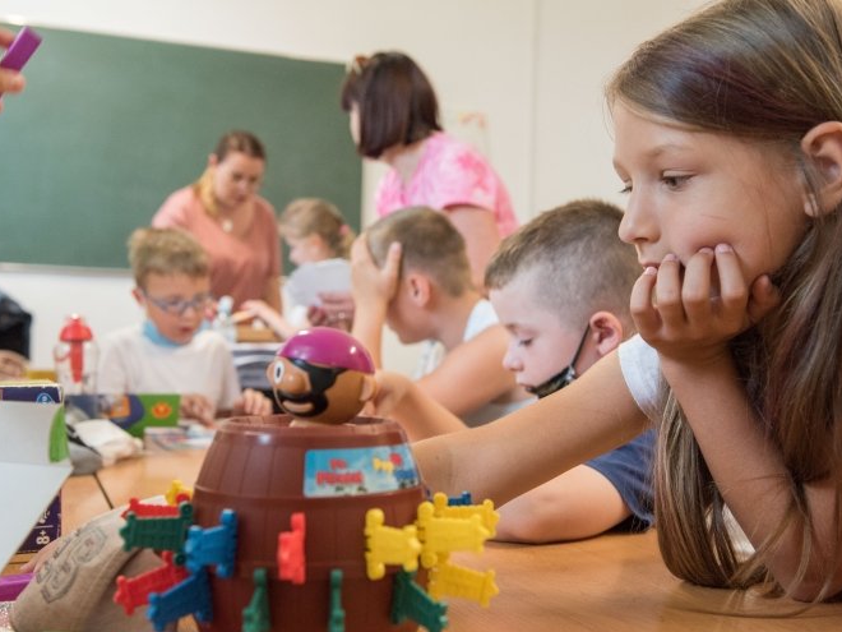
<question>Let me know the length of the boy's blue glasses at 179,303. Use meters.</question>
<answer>0.13 meters</answer>
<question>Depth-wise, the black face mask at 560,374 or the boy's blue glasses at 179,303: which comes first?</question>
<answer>the black face mask</answer>
